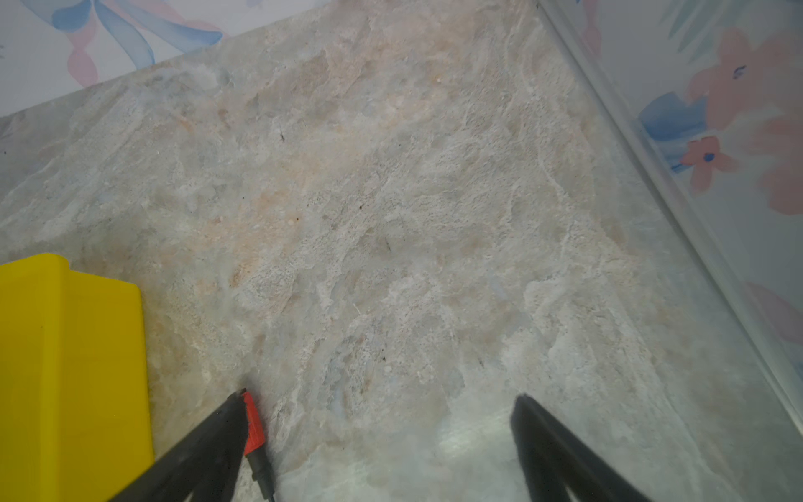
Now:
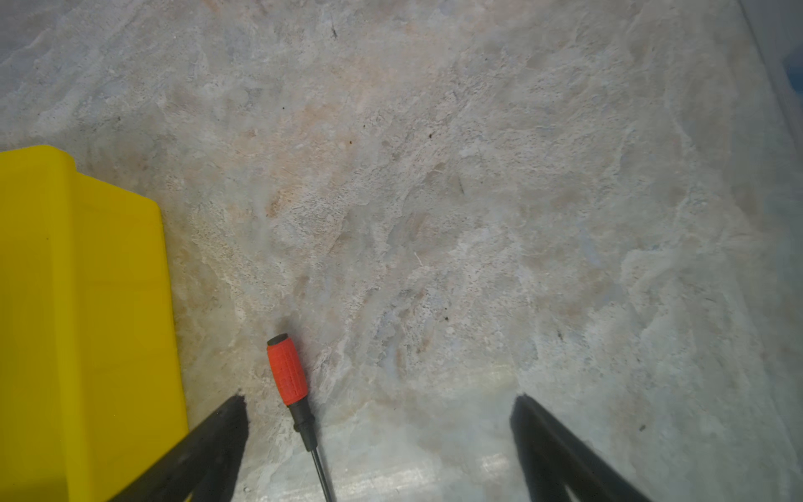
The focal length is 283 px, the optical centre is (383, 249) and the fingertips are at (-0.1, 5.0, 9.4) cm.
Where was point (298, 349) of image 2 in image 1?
[257, 402]
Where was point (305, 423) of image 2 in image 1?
[262, 471]
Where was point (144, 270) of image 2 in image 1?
[123, 344]
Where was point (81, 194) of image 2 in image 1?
[72, 287]
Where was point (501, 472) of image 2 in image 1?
[444, 498]
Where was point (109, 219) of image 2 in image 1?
[94, 304]
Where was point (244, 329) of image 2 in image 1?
[209, 389]
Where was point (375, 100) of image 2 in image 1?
[316, 184]
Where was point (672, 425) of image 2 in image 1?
[588, 433]
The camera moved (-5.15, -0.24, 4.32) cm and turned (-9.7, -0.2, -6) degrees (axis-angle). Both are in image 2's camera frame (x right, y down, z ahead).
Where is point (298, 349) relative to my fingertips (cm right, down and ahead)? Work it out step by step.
Match in image 1: (257, 402)
Lens distortion: small
Without the rotation = (257, 402) rotated by (9.7, 0.2, 6) degrees = (255, 332)
Disparity in x = 255 - 298 = -43 px
Pixels from centre = 255 - 383 = -128 px
Depth = (focal length · move right - pixels from centre · move ahead) / disparity = (283 · (-5.15) - (-128) · 4.32) / (-43) = (-1457.45 - (-552.96)) / (-43) = -904.49 / (-43) = 21.0 cm
Right of the camera ≈ -6.3 cm
Down from the camera ≈ 7.0 cm
Offset = (right, down, depth) - fingertips = (-6.3, 7.0, 21.0) - (-0.1, 5.0, 9.4) = (-6.2, 2.0, 11.6) cm
If I closed now, would that point be between the fingertips? no
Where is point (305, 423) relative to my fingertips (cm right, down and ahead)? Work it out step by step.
Match in image 1: (262, 471)
Lens distortion: small
Without the rotation = (262, 471) rotated by (9.7, 0.2, 6) degrees = (258, 390)
Disparity in x = 258 - 305 = -47 px
Pixels from centre = 258 - 383 = -125 px
Depth = (focal length · move right - pixels from centre · move ahead) / disparity = (283 · (-5.15) - (-125) · 4.32) / (-47) = (-1457.45 - (-540)) / (-47) = -917.45 / (-47) = 19.5 cm
Right of the camera ≈ -5.4 cm
Down from the camera ≈ 11.2 cm
Offset = (right, down, depth) - fingertips = (-5.4, 11.2, 19.5) - (-0.1, 5.0, 9.4) = (-5.3, 6.2, 10.1) cm
If I closed now, would that point be between the fingertips? no
